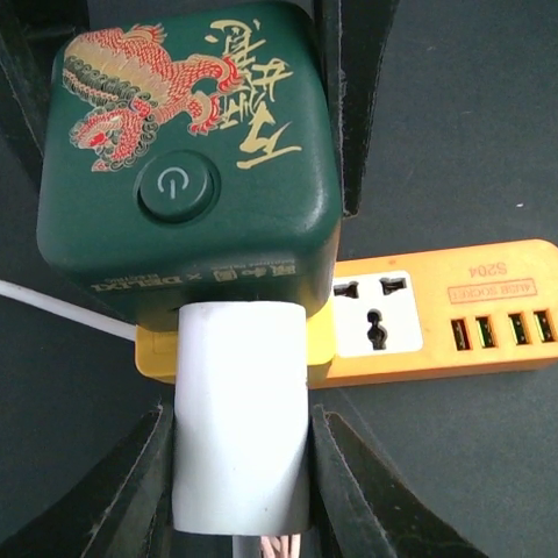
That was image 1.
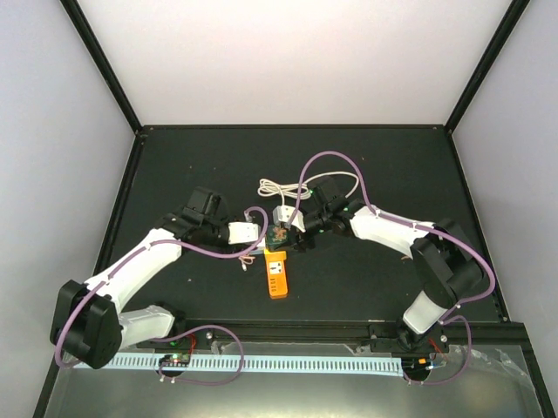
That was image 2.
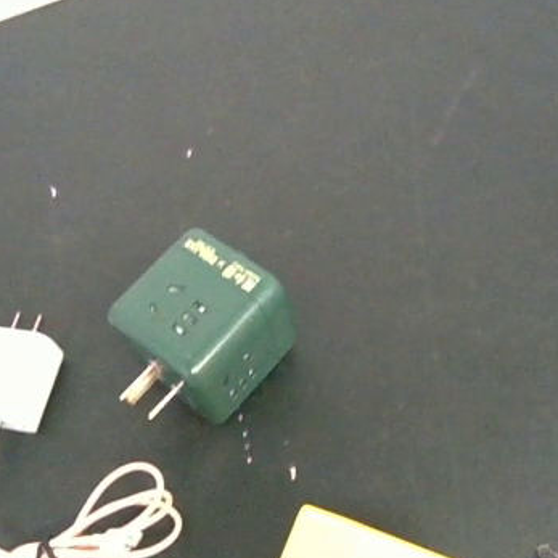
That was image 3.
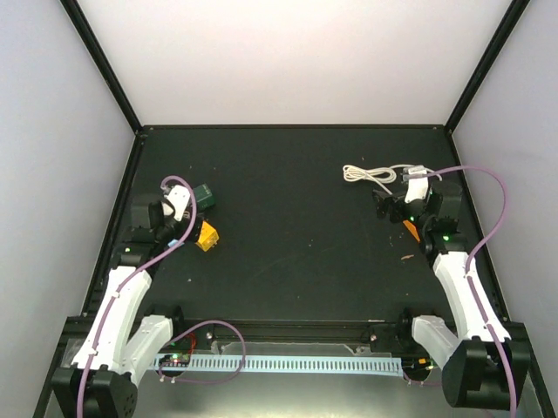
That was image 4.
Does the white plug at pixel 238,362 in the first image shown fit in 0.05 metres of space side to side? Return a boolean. true
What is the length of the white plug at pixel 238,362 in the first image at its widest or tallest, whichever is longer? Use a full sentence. Judging from the image, the white plug at pixel 238,362 in the first image is about 0.042 metres long.
